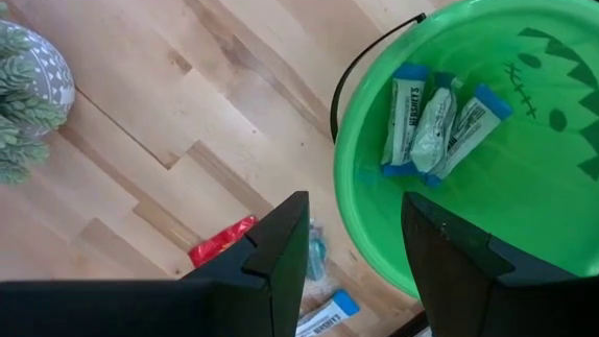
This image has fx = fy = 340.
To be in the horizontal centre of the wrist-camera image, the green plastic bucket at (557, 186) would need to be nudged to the left.
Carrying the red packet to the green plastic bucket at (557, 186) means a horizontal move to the right in the frame.
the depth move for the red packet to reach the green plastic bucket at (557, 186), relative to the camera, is closer
